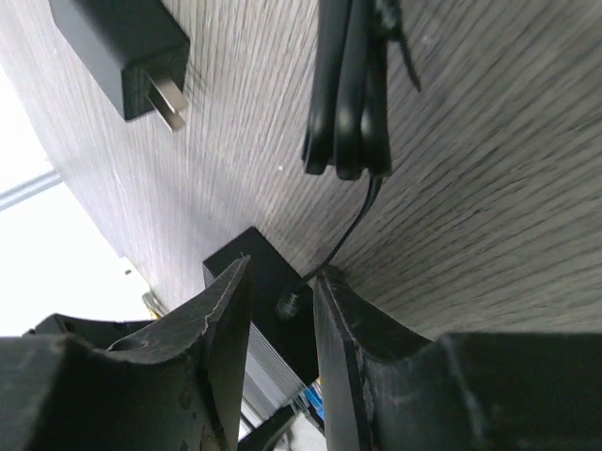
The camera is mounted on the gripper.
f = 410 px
Along the viewing direction, how far away is the spot at pixel (424, 302) (m)? Roughly is fine. Number only.
0.12
Check which of the spot at pixel (276, 209) and the spot at pixel (19, 216) is farther from the camera.
spot at pixel (19, 216)
Which lies at the greater depth: the spot at pixel (528, 55) or the spot at pixel (155, 225)?
spot at pixel (155, 225)
Need depth of the spot at pixel (544, 203) from the camera. [m] Roughly is fine. Number only.
0.07
Can you estimate how far the spot at pixel (276, 209) is from the spot at pixel (544, 203) (m)? Roughly is fine. Number only.
0.10
How far into the scene is the spot at pixel (541, 252), counting from the camera (m)? Roughly is fine. Number only.
0.08
